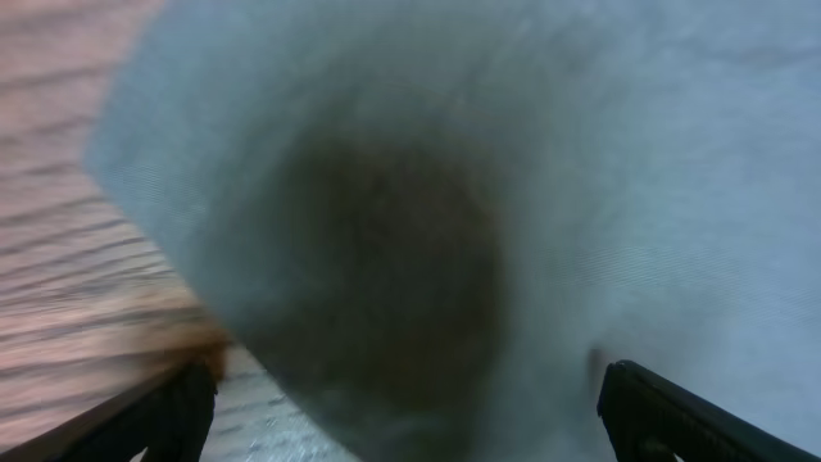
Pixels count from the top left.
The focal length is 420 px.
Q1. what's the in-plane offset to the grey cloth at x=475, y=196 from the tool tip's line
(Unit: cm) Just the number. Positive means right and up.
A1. [1.7, 3.5]

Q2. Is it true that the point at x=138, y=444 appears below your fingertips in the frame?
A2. yes

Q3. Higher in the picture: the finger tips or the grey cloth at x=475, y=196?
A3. the grey cloth at x=475, y=196

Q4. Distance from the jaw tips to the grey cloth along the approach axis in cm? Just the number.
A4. 2.7

